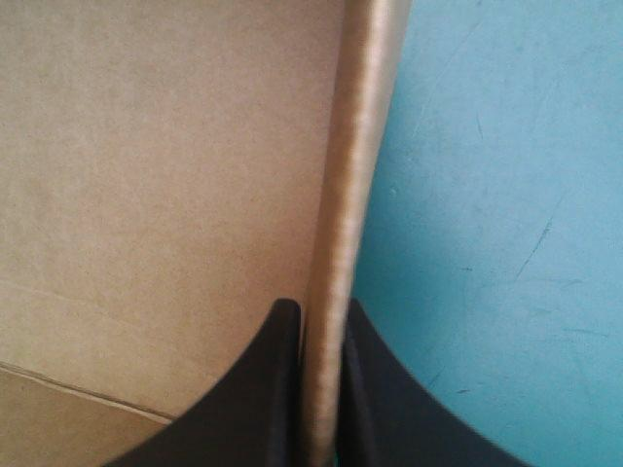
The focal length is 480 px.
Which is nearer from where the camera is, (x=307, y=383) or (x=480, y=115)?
(x=307, y=383)

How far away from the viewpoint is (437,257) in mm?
214

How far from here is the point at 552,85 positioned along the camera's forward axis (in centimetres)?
20.3

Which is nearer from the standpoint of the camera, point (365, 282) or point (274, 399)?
point (274, 399)

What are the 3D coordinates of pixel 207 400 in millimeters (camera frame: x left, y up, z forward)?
(16, -30, 76)

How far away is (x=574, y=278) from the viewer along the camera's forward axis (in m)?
0.20

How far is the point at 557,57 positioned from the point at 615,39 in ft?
0.08

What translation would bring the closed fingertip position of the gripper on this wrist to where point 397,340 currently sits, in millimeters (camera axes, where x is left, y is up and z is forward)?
(-38, -26, 96)

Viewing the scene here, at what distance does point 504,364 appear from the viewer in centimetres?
21.1

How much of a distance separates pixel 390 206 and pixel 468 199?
1.32 inches

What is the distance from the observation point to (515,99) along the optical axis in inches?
8.11

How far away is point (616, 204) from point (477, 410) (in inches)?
4.16

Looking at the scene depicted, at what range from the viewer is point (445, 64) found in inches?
8.26

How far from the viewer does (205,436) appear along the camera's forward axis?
65 mm

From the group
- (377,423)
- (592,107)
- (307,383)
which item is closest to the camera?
(377,423)

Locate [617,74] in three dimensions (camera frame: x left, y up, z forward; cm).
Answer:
(-12.6, 5.6, 19.9)

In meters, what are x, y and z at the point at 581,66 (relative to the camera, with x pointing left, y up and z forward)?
(-0.112, 0.060, 0.201)

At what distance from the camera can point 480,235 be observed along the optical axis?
21.0 centimetres

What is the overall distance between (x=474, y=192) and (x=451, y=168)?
0.01 meters

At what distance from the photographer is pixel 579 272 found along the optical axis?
0.20 m

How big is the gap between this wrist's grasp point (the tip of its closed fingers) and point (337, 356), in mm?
28

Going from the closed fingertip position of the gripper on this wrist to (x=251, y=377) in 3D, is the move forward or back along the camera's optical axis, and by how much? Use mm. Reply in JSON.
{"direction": "back", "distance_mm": 39}

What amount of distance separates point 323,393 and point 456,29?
171mm

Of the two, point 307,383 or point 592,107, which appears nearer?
point 307,383

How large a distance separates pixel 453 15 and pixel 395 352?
0.15 m

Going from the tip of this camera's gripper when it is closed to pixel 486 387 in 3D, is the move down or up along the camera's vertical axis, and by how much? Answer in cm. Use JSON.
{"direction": "down", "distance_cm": 4.5}

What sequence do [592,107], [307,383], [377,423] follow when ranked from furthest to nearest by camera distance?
[592,107]
[307,383]
[377,423]
